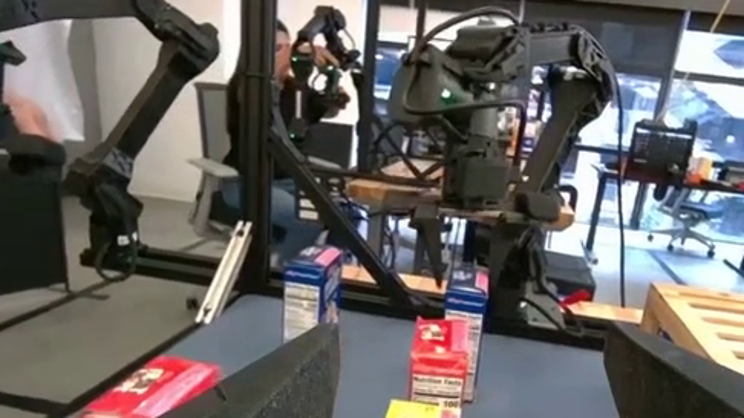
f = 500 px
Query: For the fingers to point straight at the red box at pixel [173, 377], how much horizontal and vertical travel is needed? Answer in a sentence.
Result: Pointing the fingers straight at the red box at pixel [173, 377] calls for a shift of 16.4 cm left and 10.6 cm down.
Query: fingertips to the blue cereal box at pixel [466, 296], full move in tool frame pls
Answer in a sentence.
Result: In the gripper's own frame, the offset from the fingertips to the blue cereal box at pixel [466, 296] is 1.6 cm right, 14.3 cm down and 35.1 cm forward.
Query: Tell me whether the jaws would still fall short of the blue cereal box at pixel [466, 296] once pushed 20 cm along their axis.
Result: yes
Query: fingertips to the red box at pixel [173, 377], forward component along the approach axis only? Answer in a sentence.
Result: In the gripper's forward direction, the gap from the tips to the red box at pixel [173, 377] measures 15.1 cm.
